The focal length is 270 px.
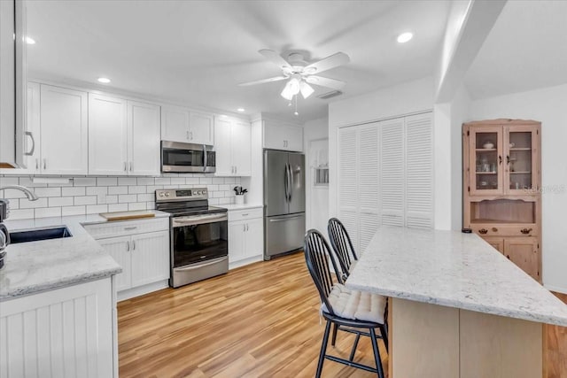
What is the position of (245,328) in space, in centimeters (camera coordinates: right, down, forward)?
(-34, 125, 243)

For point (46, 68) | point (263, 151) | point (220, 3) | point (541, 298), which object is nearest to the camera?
point (541, 298)

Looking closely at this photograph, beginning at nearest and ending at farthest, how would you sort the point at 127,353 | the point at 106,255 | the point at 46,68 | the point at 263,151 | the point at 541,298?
the point at 541,298 < the point at 106,255 < the point at 127,353 < the point at 46,68 < the point at 263,151

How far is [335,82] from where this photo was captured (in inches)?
99.1

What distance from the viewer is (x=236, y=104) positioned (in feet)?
12.7

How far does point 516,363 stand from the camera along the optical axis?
3.84 feet

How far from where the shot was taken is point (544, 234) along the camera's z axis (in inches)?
129

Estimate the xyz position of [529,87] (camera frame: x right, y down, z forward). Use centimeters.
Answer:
(289, -120, 321)

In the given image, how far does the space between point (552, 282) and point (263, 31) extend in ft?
13.8

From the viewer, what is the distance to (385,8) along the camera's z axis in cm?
174

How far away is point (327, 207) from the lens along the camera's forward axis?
16.1 ft

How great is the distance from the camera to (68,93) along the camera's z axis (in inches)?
115

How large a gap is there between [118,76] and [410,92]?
3.14 m

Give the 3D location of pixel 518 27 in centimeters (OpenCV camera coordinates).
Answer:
(174, -120, 202)

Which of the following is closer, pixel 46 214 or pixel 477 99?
pixel 46 214

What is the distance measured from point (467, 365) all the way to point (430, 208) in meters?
1.97

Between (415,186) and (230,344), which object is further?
(415,186)

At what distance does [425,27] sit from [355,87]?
1.26 meters

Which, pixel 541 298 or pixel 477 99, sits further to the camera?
pixel 477 99

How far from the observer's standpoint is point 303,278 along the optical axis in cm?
363

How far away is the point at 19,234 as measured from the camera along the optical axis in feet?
7.45

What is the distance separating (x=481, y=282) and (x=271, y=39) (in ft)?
6.83

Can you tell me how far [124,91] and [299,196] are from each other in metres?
3.05
